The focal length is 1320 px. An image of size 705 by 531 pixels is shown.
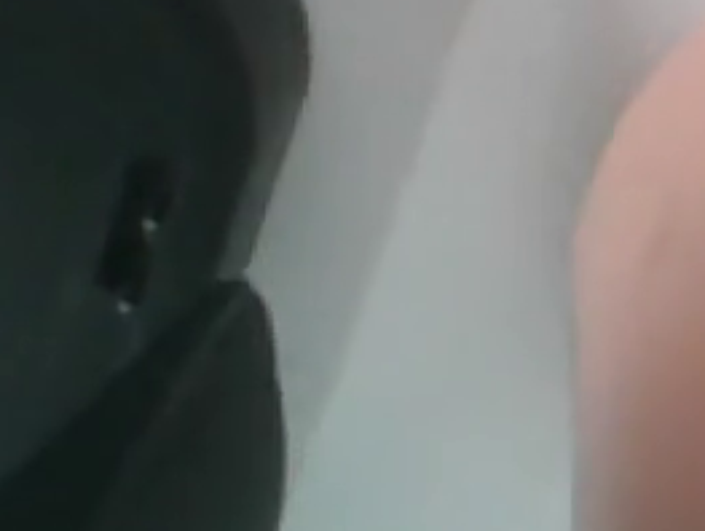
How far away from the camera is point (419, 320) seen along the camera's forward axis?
16.2cm

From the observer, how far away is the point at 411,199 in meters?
0.157

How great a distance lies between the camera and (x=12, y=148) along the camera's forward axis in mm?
157

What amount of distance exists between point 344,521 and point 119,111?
59mm

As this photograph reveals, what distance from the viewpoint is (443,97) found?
0.497ft

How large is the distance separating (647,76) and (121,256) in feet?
0.211

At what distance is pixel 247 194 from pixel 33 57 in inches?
1.11

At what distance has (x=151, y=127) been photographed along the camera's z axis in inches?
6.05

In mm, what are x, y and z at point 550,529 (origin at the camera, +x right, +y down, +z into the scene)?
(25, 33, 170)

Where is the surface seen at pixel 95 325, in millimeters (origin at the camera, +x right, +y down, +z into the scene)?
(-30, 7, 164)

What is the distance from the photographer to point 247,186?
0.507 ft

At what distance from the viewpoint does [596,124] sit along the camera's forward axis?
5.87 inches

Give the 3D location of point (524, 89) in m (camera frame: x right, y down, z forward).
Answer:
(0.019, -0.020, 0.149)

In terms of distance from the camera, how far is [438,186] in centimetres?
15.6

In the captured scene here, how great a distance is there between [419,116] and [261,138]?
0.018 m

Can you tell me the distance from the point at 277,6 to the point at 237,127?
0.047 feet

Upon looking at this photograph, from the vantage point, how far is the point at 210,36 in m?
0.148
